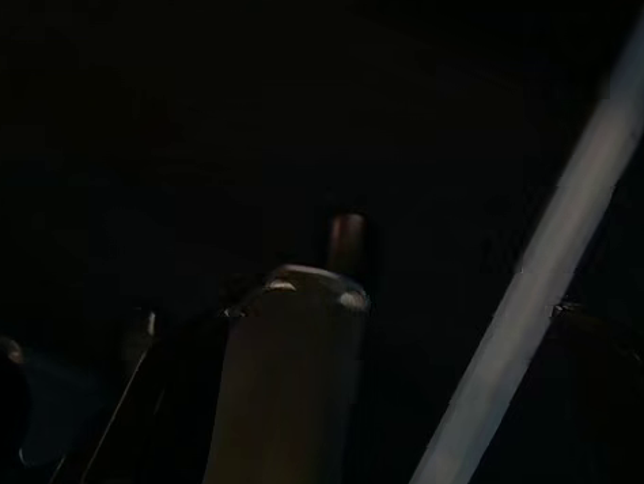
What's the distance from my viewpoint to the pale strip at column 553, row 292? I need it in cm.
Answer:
about 63.0 cm
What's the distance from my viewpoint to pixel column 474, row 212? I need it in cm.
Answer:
about 64.4 cm
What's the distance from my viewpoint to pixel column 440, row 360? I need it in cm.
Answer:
about 64.7 cm
